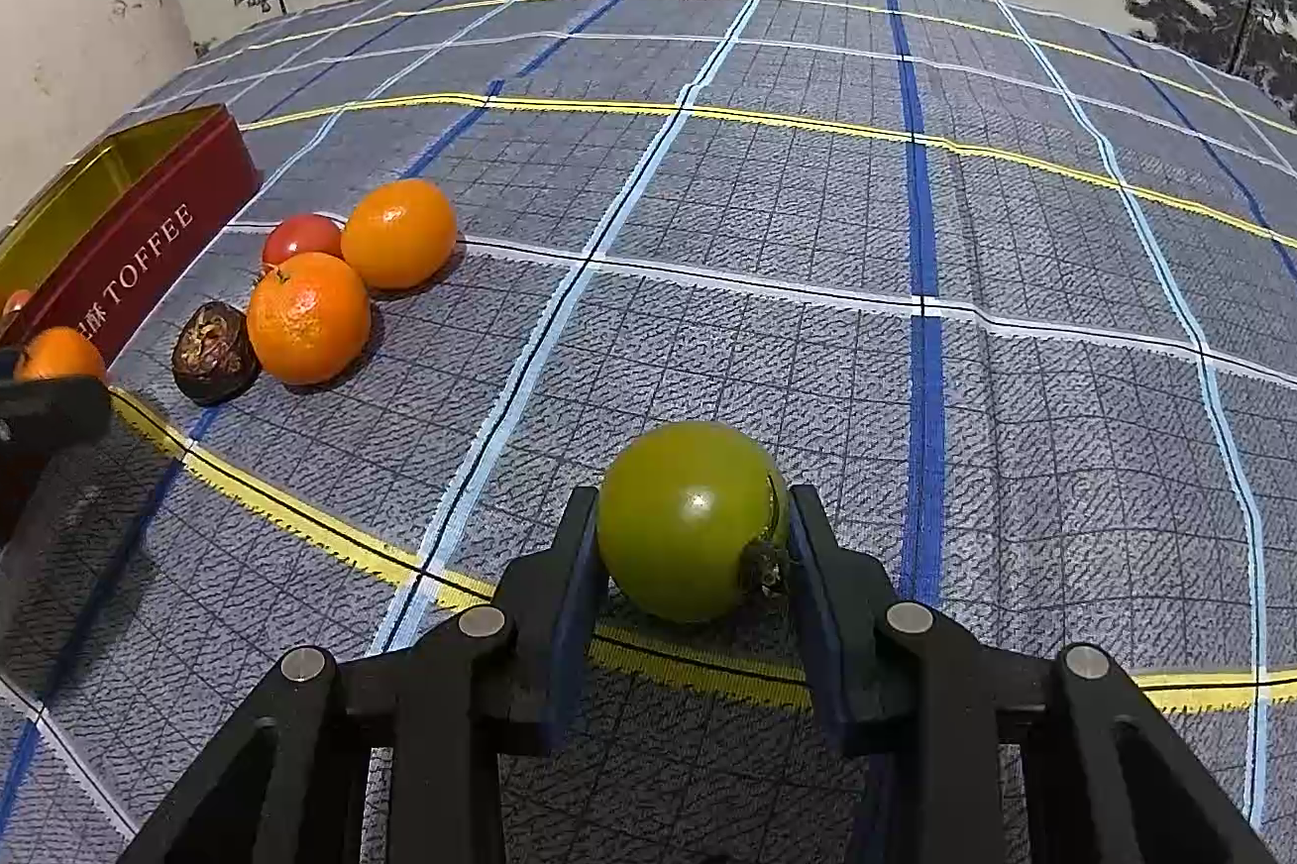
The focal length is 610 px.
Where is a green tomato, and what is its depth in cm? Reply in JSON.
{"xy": [691, 519], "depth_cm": 9.2}
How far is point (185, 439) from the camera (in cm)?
14.4
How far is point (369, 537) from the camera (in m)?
0.125
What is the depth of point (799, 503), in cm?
10.1
